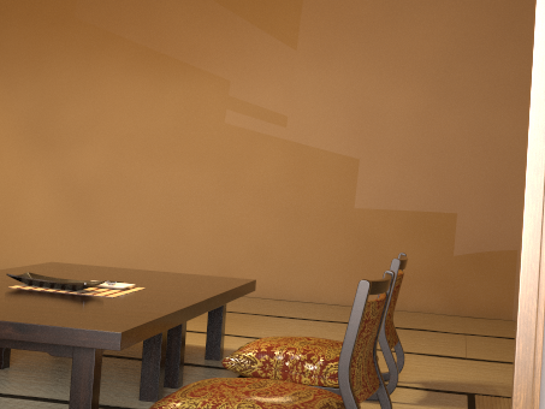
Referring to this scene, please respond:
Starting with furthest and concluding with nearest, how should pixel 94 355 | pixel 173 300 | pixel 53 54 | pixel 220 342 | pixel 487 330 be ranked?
1. pixel 53 54
2. pixel 487 330
3. pixel 220 342
4. pixel 173 300
5. pixel 94 355

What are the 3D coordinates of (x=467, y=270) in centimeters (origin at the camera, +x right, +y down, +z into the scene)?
(132, 44, 731)

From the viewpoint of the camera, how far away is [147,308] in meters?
3.54

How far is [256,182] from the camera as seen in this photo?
297 inches

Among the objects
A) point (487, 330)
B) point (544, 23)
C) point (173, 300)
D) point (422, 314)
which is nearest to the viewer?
point (544, 23)

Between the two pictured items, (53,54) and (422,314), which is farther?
(53,54)

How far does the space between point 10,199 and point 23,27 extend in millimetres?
1286

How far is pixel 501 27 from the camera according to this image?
7257 mm

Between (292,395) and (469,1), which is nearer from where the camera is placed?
(292,395)

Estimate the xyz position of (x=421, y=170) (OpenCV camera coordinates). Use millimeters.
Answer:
(1024, -238, 7355)

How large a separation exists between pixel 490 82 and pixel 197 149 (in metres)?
2.09

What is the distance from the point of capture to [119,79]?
7.73m

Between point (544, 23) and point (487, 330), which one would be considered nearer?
point (544, 23)

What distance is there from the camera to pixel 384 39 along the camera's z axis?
7393 millimetres

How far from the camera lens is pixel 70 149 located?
25.6 feet

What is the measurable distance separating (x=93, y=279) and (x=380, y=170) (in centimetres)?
342

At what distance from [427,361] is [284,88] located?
2873 mm

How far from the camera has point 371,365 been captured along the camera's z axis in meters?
3.27

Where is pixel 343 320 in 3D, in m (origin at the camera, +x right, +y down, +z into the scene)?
(0.43, 0.71, 6.59)

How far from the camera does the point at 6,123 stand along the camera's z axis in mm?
7880

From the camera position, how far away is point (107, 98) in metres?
7.74

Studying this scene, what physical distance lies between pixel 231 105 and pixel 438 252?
5.82 ft

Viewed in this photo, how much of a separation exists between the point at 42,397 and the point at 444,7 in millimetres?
4573
